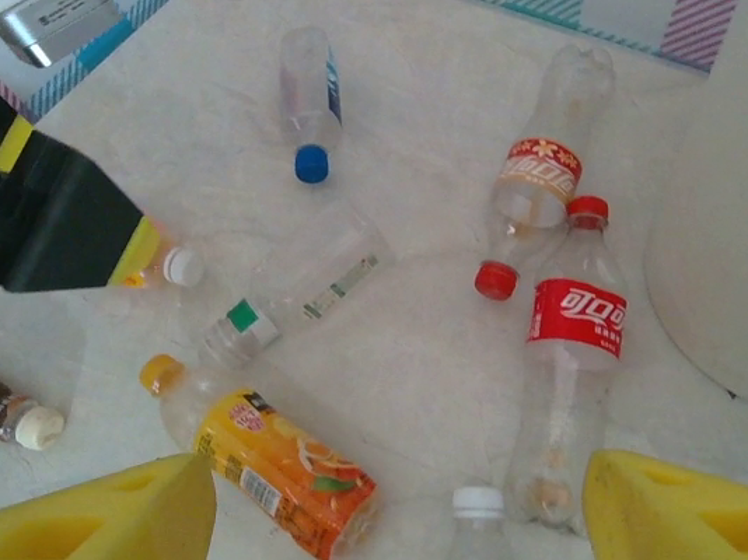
(1) Asked which side of the round cap at pixel (313, 160) the red cap at pixel (496, 277) is on, which answer would be a lie, right or left?
A: left
B: right
Solution: A
(2) If someone viewed this photo upside down, would the round cap at pixel (313, 160) look higher than the red cap at pixel (496, 277) to them?
A: yes
B: no
Solution: B
(3) If a person described the red cap at pixel (496, 277) as being to the left of the round cap at pixel (313, 160) here, did they make an error?
A: no
B: yes
Solution: B
